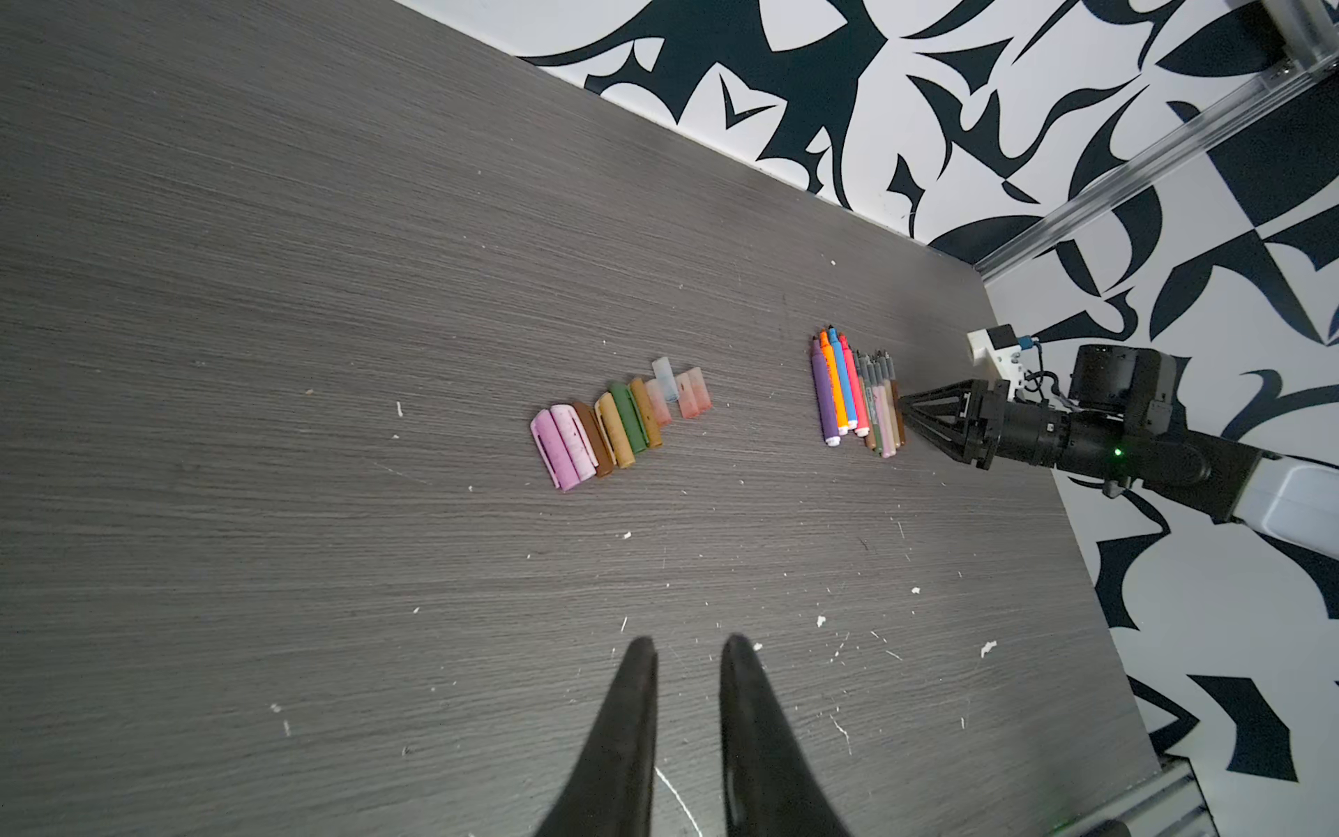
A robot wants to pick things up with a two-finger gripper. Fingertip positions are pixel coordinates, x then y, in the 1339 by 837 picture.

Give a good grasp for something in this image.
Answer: [[605, 376], [654, 465]]

